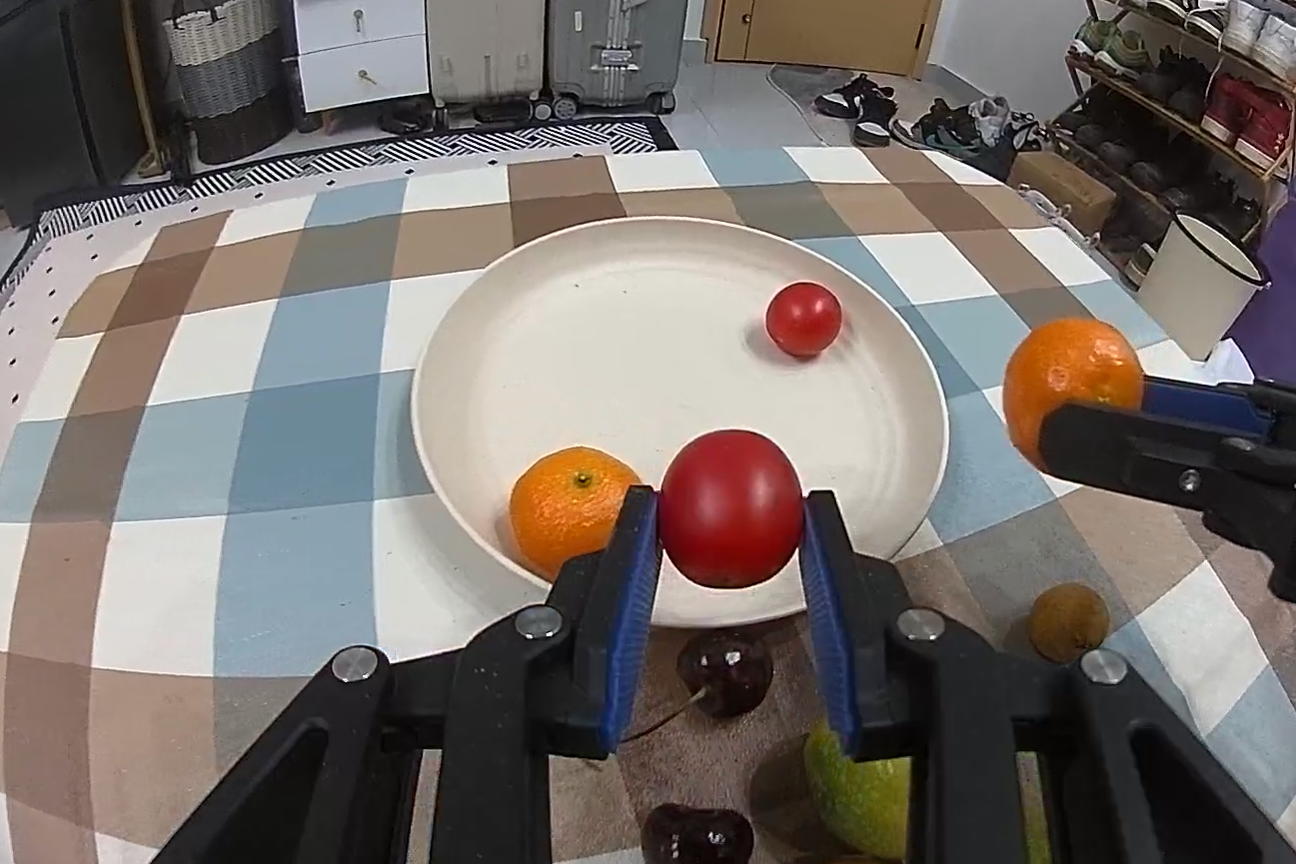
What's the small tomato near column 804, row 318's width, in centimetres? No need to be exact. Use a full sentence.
Edge to edge, the small tomato near column 804, row 318 spans 4cm.
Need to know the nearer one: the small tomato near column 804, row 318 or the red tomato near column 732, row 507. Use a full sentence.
Of the small tomato near column 804, row 318 and the red tomato near column 732, row 507, the one in front from the camera's view is the red tomato.
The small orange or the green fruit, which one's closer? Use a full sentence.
In the depth comparison of the green fruit and the small orange, the closer one is the green fruit.
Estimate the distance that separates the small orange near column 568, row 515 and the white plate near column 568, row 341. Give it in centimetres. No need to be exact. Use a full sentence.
The vector from the small orange to the white plate has a length of 13cm.
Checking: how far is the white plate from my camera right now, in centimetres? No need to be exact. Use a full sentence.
The distance from the camera to the white plate comes out to 31cm.
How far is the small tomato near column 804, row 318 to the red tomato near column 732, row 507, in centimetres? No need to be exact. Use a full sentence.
The actual distance between the small tomato near column 804, row 318 and the red tomato near column 732, row 507 is close to 21cm.
